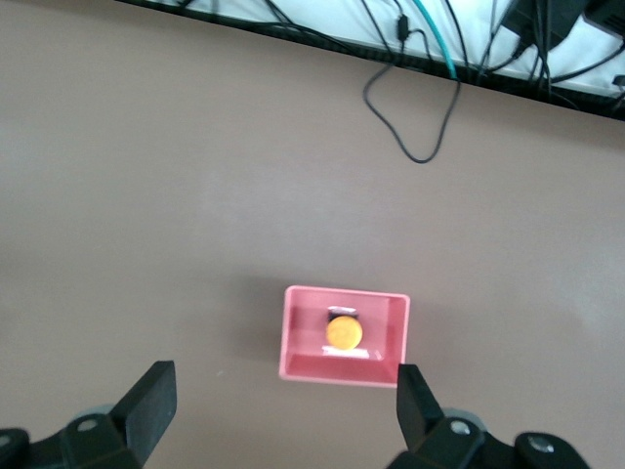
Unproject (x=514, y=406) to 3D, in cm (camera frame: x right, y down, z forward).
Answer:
(27.2, 23.3, 51.1)

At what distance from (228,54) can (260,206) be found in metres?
0.214

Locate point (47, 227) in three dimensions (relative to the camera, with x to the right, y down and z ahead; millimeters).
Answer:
(-362, -12, 506)

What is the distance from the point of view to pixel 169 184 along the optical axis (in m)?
0.510

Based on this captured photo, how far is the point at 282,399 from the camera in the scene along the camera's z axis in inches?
19.96

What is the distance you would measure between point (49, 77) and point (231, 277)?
1.209 feet

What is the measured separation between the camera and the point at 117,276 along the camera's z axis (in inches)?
19.94

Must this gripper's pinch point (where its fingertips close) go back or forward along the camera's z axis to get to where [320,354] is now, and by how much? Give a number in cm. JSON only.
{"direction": "forward", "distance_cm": 34.4}

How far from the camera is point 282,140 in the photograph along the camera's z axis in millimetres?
513

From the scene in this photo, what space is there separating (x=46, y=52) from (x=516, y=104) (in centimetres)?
64.7

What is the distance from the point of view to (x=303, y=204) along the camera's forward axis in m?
0.512

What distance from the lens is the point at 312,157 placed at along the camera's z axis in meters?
0.513

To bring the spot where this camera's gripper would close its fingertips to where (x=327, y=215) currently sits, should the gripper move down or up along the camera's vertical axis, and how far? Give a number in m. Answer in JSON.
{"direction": "up", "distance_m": 0.088}

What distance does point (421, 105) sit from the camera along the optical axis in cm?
51.6

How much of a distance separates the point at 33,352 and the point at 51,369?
33mm

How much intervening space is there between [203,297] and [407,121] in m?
0.366

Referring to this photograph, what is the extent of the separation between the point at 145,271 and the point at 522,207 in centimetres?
52.0

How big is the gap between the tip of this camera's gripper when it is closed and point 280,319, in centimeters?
35.1

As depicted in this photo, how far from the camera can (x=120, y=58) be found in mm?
512

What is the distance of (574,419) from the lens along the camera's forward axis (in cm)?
51.1

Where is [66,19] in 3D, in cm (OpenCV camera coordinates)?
(-33.9, -29.6, 51.2)

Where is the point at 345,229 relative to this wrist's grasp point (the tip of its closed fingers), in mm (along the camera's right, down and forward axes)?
(52, -69, 348)
